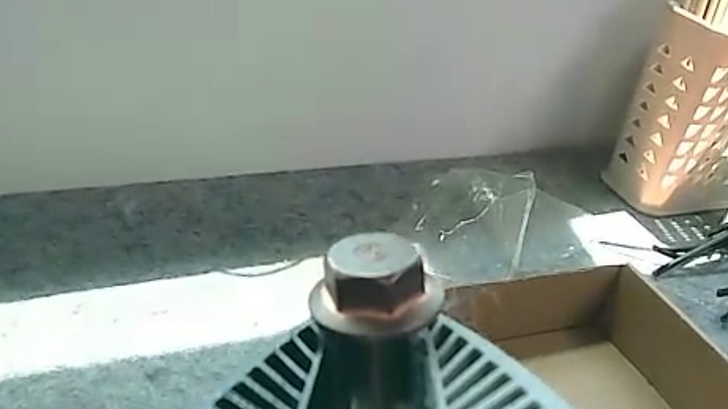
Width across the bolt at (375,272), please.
My estimate is 1.6 centimetres.
